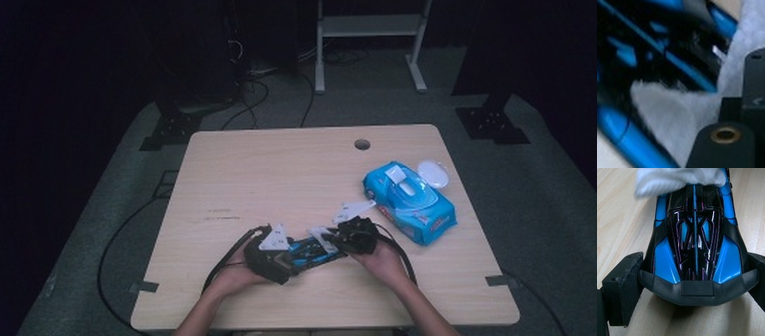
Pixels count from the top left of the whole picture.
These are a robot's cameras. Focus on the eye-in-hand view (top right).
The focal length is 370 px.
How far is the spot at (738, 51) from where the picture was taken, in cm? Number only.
9.8
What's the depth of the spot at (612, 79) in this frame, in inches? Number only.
5.1
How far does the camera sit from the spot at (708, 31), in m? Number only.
0.132
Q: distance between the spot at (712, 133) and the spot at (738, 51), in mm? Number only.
36
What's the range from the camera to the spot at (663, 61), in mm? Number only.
133
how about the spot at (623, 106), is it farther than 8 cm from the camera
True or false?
true
